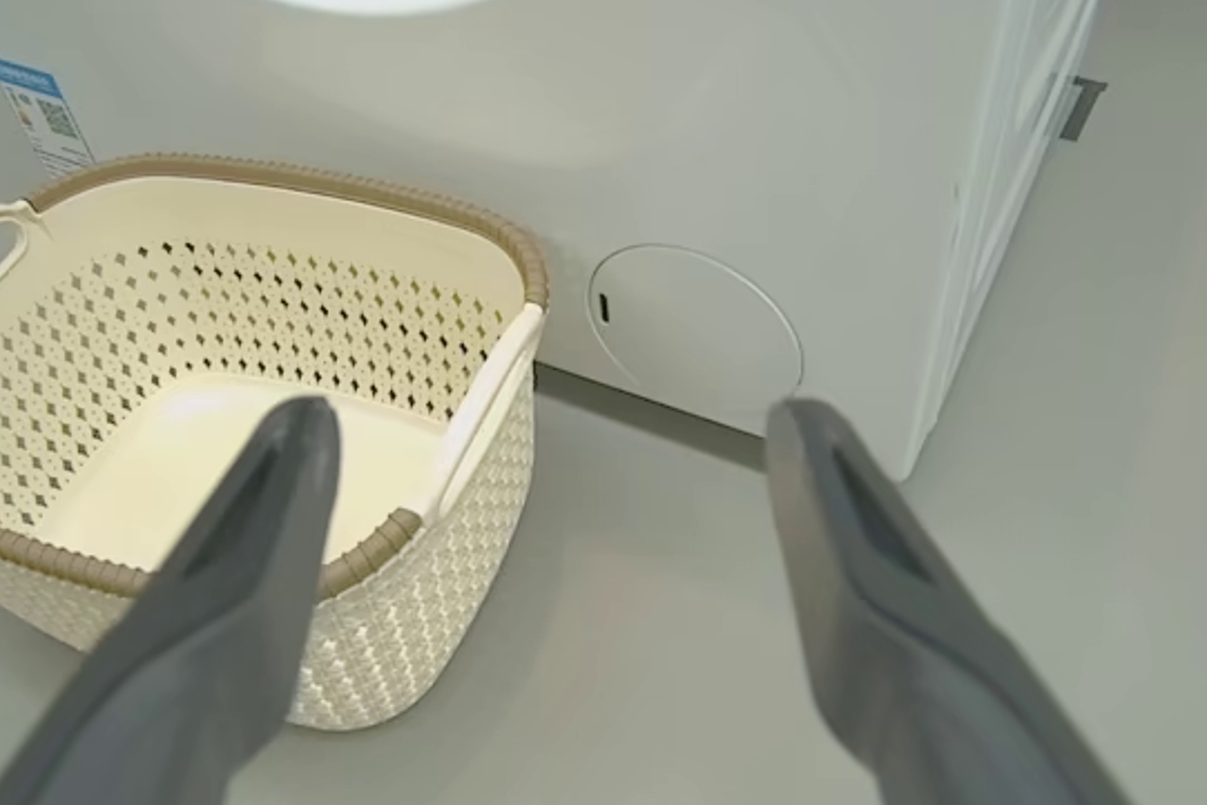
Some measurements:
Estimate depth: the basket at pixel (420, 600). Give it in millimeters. 424
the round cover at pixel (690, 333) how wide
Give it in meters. 0.110
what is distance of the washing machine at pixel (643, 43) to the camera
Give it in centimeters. 43.0
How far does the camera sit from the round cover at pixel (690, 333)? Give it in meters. 0.531
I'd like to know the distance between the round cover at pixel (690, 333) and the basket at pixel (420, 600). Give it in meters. 0.195
